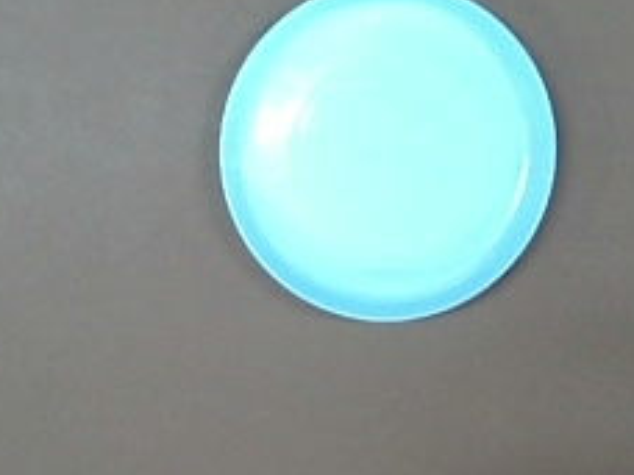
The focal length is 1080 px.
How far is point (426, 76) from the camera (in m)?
0.599
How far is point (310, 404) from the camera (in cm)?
63.9
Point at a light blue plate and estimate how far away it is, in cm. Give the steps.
Position in the image: (387, 143)
Opposite edges: (221, 151), (554, 151)
Apparent size = 554 − 221 = 333 px
Real size ≈ 18.5 cm
Distance = focal length × real size ÷ apparent size = 1080 × 18.5 ÷ 333 = 60.0 cm
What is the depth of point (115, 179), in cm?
62.4
